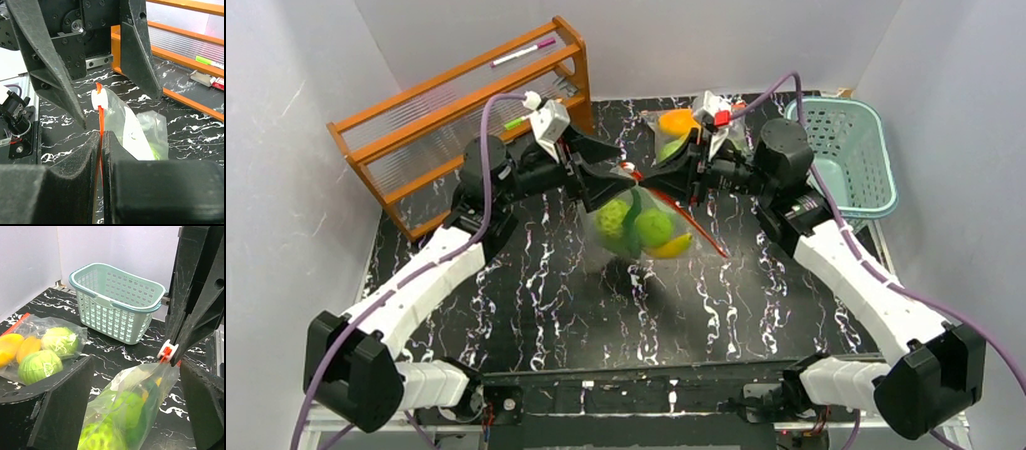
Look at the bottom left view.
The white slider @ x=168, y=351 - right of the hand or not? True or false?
True.
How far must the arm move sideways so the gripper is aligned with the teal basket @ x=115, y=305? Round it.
6 centimetres left.
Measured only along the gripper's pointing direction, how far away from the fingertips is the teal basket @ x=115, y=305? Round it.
About 32 centimetres.
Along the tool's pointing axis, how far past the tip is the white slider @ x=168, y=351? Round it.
About 1 centimetre.
